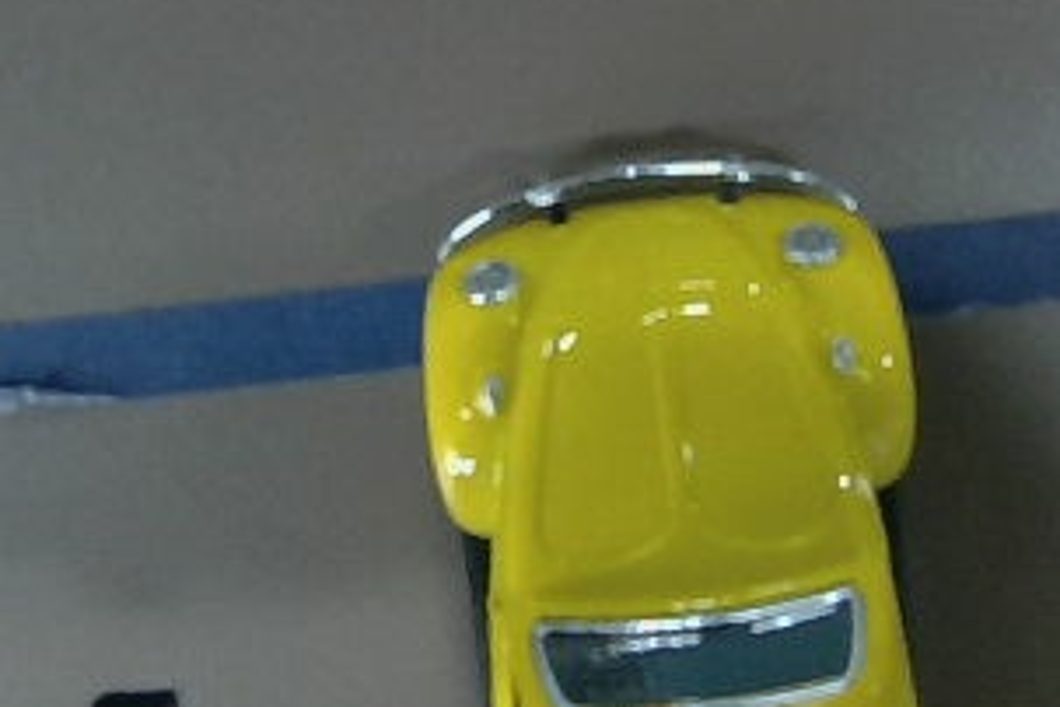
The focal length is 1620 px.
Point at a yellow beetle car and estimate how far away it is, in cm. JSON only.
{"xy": [666, 362], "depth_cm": 15.1}
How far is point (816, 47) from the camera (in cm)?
17.4
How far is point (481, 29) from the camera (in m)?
0.17
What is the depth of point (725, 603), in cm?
14.8
